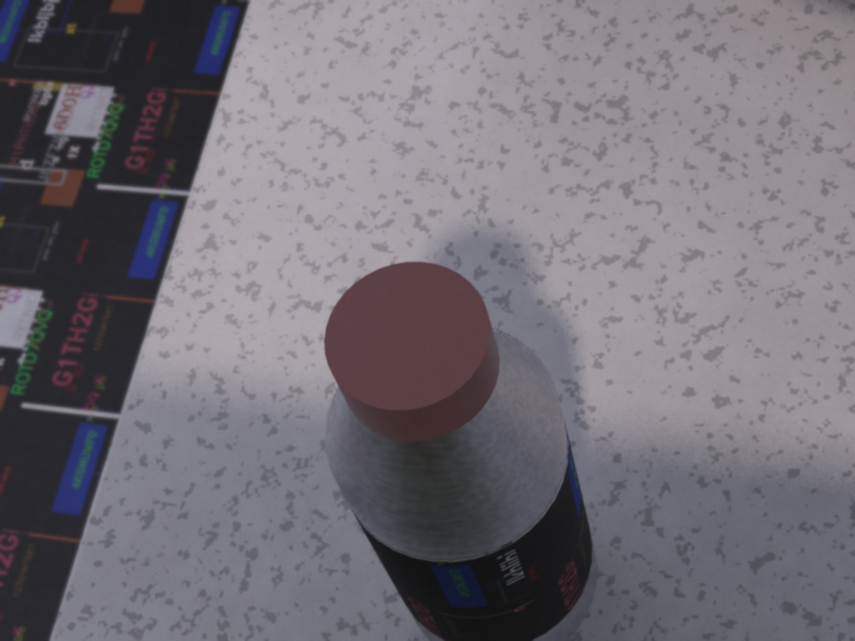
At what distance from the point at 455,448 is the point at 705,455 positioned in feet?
0.41

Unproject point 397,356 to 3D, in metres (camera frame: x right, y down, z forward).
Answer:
(-0.005, 0.006, 0.283)

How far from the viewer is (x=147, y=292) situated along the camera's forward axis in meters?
1.37

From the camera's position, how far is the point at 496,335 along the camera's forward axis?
0.31 meters

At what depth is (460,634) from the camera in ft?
1.19

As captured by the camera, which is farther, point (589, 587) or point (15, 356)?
point (15, 356)

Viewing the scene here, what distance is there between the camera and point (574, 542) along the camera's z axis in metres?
0.35

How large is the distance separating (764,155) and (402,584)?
0.551ft

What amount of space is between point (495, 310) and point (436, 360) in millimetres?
148

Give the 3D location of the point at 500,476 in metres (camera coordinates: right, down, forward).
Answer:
(0.014, 0.029, 0.301)

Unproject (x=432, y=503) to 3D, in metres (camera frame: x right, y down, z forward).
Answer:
(0.001, 0.034, 0.301)

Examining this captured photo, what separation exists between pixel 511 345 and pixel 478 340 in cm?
3.0

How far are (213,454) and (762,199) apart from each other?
162 millimetres

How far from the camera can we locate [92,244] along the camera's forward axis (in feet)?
4.60

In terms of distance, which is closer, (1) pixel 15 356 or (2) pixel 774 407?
(2) pixel 774 407

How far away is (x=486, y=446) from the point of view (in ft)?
0.97

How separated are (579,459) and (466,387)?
0.13m

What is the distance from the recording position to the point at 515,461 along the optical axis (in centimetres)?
30.2

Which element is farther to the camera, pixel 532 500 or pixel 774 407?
pixel 774 407

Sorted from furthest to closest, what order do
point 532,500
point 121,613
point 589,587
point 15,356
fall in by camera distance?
point 15,356
point 121,613
point 589,587
point 532,500

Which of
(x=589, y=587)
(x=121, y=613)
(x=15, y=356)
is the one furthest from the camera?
(x=15, y=356)

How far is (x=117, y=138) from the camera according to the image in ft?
4.77

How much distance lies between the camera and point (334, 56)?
48.0 centimetres
